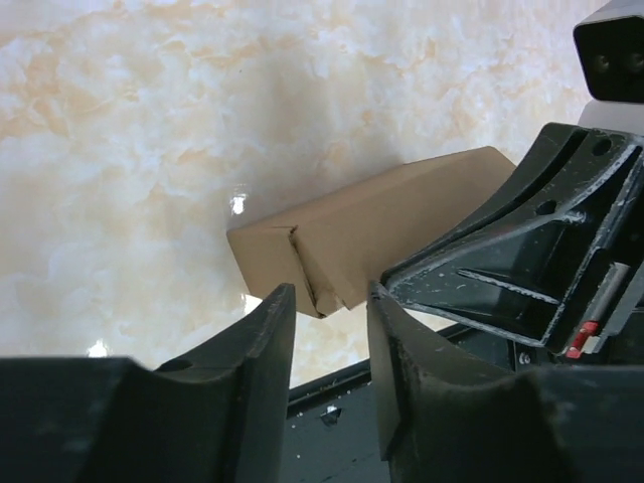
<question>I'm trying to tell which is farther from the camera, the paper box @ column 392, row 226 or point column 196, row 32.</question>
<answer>point column 196, row 32</answer>
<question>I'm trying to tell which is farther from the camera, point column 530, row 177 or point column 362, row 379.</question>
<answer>point column 362, row 379</answer>
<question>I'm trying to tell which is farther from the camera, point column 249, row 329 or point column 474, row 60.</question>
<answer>point column 474, row 60</answer>
